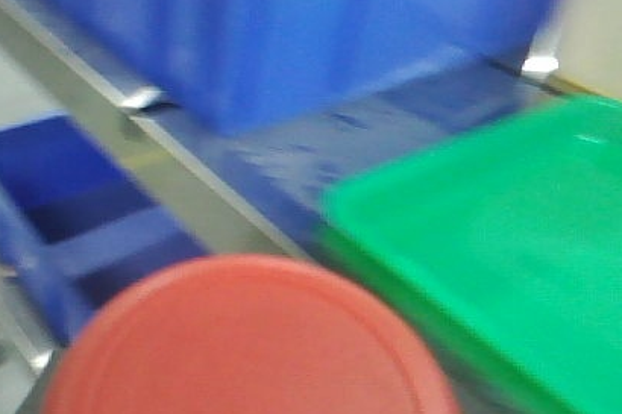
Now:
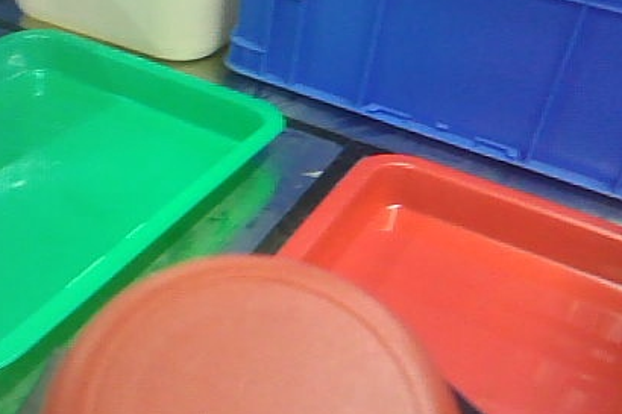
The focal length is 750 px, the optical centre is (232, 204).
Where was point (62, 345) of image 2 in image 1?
out of view
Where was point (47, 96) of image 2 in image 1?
[608, 170]
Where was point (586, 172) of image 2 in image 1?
out of view
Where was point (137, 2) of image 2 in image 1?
out of view
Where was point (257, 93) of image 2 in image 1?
out of view
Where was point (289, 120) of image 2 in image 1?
out of view
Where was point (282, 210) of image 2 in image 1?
out of view
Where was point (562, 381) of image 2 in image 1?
out of view
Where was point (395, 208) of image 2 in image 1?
out of view
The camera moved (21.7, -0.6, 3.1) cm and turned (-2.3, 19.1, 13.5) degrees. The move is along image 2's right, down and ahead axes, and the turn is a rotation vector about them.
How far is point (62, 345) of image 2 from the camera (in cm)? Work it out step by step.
Match in image 1: out of view, so can't triangulate
Depth ≈ 38.5 cm
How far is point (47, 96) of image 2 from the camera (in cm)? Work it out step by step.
Match in image 1: (608, 170)
Lens distortion: small
Corrected for the turn = (608, 170) rotated by (2.3, -19.1, -13.5) degrees = (315, 93)
Parallax in x = 315 - 47 = 268 px
Pixels from centre = 315 - 232 = 83 px
Depth = (focal length · move right - pixels from centre · move ahead) / parallax = (750 · 21.7 - 83 · 3.1) / 268 = (16275 - 257.3) / 268 = 16017.7 / 268 = 59.8 cm
